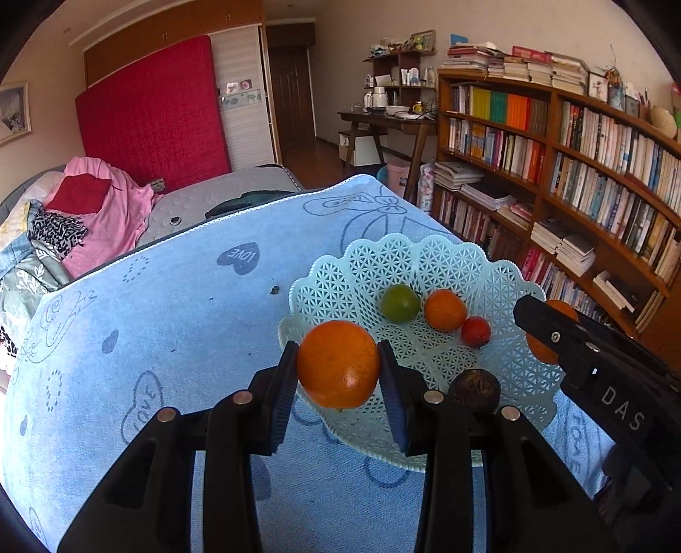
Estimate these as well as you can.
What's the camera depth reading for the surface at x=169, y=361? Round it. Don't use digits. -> twenty-two centimetres
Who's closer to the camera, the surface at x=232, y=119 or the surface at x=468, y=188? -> the surface at x=468, y=188
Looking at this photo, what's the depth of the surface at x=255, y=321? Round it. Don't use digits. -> twenty-five centimetres
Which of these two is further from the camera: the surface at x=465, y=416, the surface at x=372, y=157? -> the surface at x=372, y=157
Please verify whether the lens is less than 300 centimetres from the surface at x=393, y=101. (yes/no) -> yes
